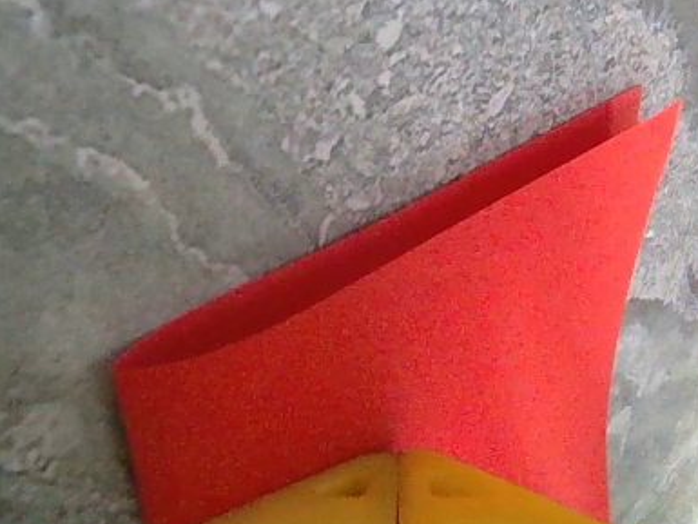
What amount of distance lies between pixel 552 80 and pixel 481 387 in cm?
4.5

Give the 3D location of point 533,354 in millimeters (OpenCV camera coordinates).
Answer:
(30, 15, 114)

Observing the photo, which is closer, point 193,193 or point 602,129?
point 193,193

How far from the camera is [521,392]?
11.5cm

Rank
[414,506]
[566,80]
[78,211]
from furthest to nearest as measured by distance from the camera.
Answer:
[566,80], [414,506], [78,211]

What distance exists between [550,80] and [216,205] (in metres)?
0.06

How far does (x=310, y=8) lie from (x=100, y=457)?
0.142ft

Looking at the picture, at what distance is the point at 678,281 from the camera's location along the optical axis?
16.1cm

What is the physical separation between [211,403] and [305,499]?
1.7 centimetres

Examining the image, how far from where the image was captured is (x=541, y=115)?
9.6cm

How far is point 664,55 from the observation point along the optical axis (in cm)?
12.0

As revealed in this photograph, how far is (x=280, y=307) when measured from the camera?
7.2 cm

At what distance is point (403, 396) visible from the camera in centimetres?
9.1

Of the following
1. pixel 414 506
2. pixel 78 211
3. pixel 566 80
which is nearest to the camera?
pixel 78 211

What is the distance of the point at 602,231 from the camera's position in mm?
120

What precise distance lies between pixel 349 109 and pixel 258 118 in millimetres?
11

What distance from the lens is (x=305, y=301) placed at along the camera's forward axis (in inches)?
2.92

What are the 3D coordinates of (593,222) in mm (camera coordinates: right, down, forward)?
(41, -7, 116)

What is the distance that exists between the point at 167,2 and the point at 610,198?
0.09 meters

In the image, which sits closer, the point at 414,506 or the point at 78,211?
the point at 78,211

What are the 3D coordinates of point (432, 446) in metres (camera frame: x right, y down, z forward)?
(0.012, 0.026, 0.100)

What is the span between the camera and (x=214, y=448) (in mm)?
71
